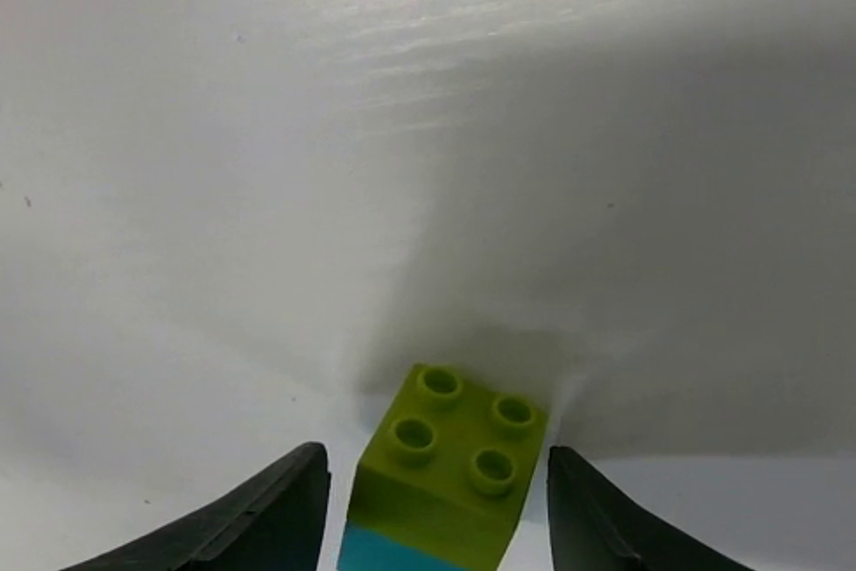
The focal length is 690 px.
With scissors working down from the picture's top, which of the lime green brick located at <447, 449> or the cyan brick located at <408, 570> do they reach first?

the lime green brick

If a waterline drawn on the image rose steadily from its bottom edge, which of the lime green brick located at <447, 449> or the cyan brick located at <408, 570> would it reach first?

the cyan brick

